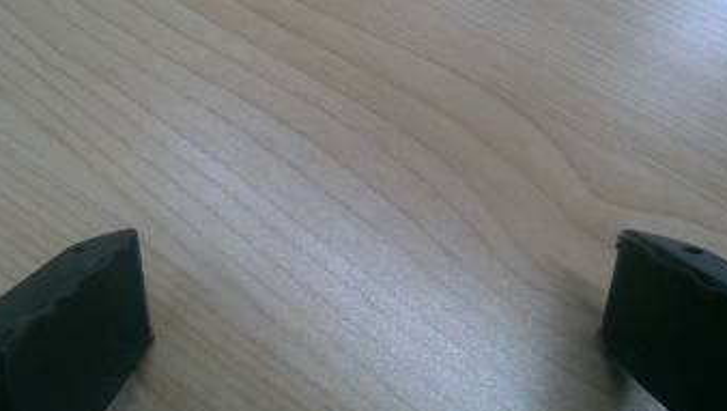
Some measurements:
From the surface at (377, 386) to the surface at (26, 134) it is 10.7 centimetres.
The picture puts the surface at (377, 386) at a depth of 9.2 centimetres.
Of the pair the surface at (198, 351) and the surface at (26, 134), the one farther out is the surface at (26, 134).
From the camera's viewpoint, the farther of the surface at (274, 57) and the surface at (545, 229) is the surface at (274, 57).
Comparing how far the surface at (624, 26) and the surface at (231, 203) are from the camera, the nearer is the surface at (231, 203).
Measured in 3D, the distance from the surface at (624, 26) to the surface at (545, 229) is 7.5 centimetres.
